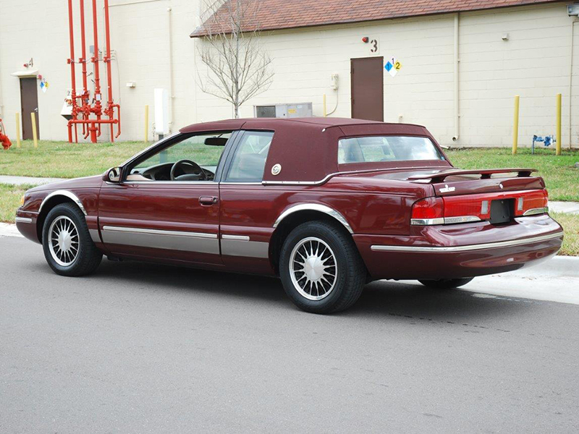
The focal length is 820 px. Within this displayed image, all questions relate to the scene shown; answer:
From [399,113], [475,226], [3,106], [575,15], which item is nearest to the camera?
[475,226]

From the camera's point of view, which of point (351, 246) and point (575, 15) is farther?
point (575, 15)

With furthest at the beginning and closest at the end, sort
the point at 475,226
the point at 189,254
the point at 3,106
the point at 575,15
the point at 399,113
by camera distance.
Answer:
the point at 3,106 > the point at 399,113 > the point at 575,15 > the point at 189,254 > the point at 475,226

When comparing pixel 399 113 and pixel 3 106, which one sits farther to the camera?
pixel 3 106

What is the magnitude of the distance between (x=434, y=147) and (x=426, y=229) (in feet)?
5.76

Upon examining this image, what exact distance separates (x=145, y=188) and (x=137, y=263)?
169cm

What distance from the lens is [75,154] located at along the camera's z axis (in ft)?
75.3

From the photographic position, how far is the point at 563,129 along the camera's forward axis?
20109 millimetres

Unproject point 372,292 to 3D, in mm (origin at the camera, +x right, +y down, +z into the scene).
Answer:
(727, 663, 7188)

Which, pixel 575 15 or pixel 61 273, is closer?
pixel 61 273

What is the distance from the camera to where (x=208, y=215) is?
22.5ft

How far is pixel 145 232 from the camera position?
7.29m

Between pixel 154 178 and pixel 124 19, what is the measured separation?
22320 millimetres

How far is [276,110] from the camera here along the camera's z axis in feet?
81.2

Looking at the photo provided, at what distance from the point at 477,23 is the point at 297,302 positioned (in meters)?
16.5

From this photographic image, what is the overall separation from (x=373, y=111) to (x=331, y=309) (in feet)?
57.7

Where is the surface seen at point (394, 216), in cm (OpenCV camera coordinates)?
(75, 0, 586)

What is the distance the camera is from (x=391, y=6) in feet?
74.0

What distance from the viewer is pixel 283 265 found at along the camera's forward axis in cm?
641

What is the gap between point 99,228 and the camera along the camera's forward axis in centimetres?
764

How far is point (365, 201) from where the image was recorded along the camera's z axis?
5996 millimetres

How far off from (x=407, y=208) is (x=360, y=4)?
61.1 feet

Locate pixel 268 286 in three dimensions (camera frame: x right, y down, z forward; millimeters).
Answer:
(-196, 636, 7539)
